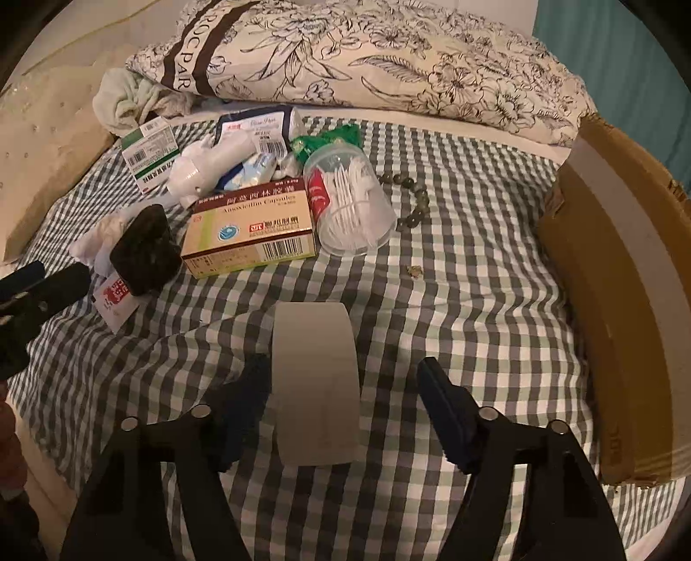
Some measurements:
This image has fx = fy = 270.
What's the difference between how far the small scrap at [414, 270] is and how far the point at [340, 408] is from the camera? 11.2 centimeters
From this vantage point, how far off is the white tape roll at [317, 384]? 9.0 centimeters
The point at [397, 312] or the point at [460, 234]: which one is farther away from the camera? the point at [460, 234]
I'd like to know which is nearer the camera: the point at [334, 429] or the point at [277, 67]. the point at [334, 429]
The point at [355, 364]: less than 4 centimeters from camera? no
